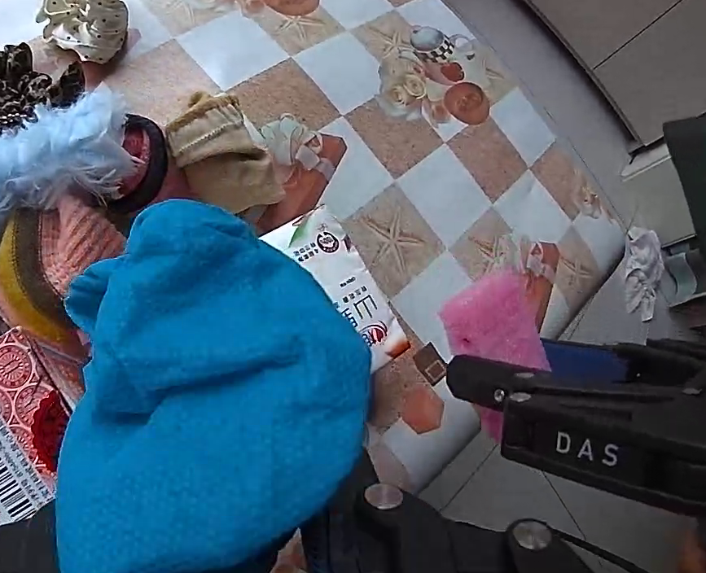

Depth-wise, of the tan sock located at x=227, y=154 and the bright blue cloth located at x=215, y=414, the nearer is the bright blue cloth.
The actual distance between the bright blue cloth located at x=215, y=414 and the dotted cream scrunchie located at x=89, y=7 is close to 32cm.
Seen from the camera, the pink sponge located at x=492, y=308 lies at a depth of 22cm.
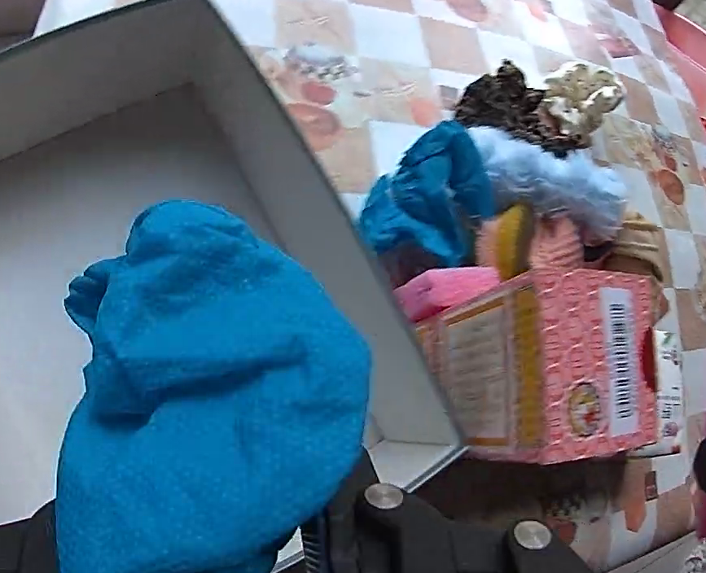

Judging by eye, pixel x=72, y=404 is 25cm from the camera.
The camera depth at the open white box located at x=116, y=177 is 29cm.
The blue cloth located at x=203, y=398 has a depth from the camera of 7cm.
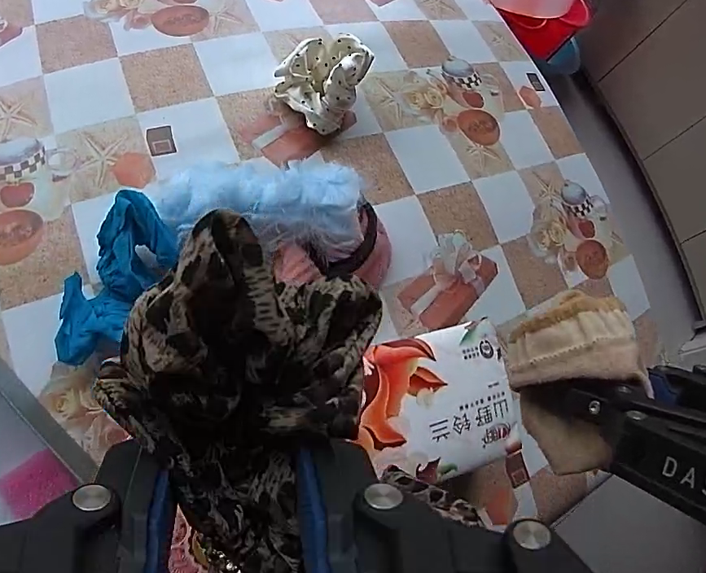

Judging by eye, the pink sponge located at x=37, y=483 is 24cm from the camera.
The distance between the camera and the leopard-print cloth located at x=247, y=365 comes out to 8cm.
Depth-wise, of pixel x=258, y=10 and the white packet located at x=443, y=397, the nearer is the white packet located at x=443, y=397.
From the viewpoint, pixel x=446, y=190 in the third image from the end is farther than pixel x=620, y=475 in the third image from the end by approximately 28cm.
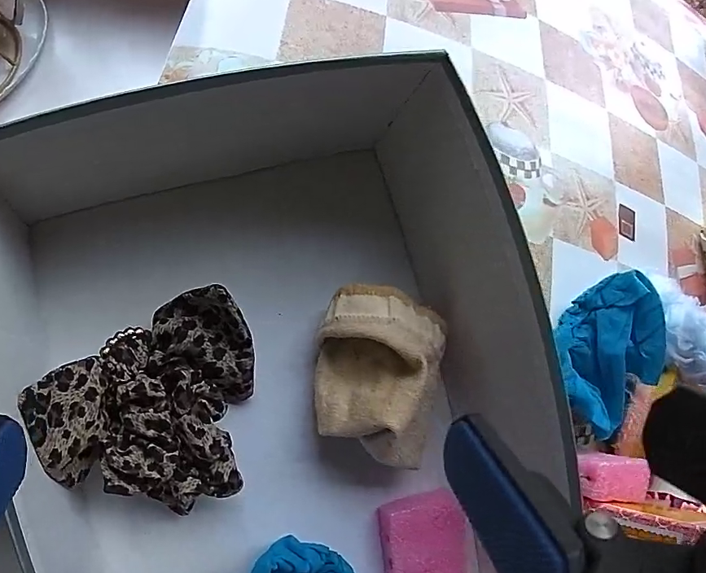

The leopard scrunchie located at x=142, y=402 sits 19cm from the camera.
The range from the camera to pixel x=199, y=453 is 19cm.
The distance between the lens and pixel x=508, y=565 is 8cm.
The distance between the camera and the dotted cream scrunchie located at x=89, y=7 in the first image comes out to 26cm.
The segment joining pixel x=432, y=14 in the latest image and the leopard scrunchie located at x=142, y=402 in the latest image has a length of 32cm.
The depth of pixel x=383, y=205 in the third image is 40cm.
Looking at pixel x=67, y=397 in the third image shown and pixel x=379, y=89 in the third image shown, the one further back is pixel x=379, y=89 in the third image shown.
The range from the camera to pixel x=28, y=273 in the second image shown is 26cm.
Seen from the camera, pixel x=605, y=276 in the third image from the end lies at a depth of 20cm.
